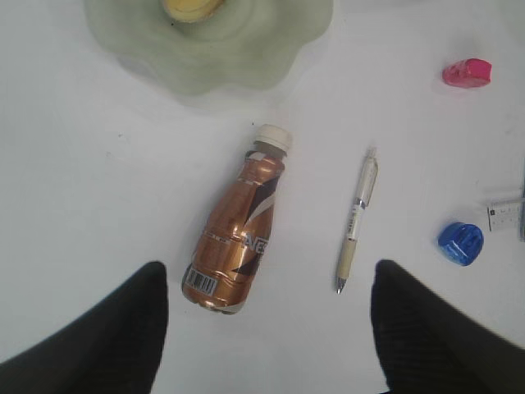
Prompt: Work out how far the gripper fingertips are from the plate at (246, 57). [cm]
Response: 30.5

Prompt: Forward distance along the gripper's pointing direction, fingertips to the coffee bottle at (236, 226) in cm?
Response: 19.7

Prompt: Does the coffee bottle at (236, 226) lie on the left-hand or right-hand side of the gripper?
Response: left

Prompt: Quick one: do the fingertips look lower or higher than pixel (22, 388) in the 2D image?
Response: higher

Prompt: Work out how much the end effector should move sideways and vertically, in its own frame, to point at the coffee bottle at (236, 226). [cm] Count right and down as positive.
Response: (-2.5, 7.9)

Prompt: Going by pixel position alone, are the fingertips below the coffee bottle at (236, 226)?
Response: yes

